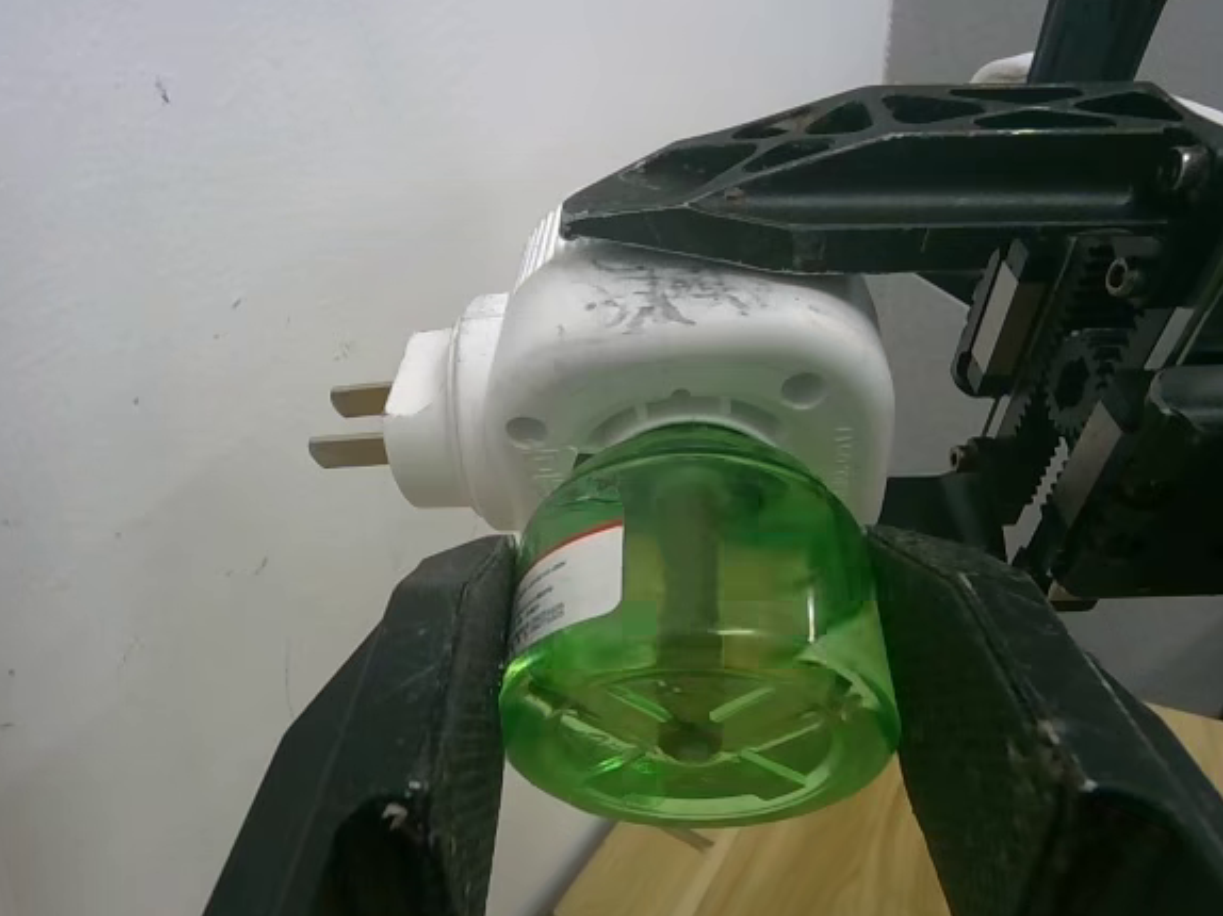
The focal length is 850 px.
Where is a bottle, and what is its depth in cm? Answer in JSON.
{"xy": [695, 678], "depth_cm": 7.6}
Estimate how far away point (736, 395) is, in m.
0.096
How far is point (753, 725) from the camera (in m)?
0.081
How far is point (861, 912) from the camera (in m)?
0.358
